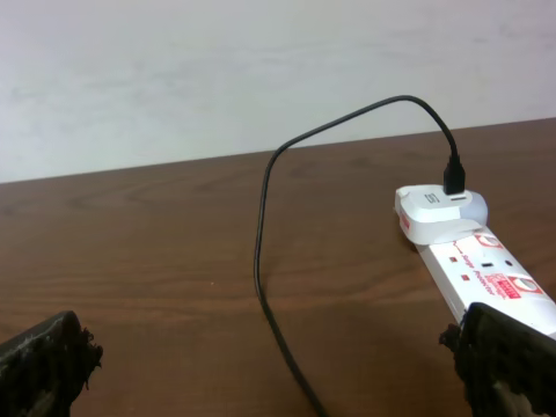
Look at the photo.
Would an arrow drawn from the gripper pointing toward the black plug at (456,180) aim to the left or right? Right
Someone sharing the camera's viewpoint is told to glance toward the black plug at (456,180). With 12 o'clock straight ahead, should they glance nearer 3 o'clock or 9 o'clock? 3 o'clock
If you slide a card upward over the picture from the bottom, which of the socket at (488,272) or the black plug at (456,180) disappears later? The black plug
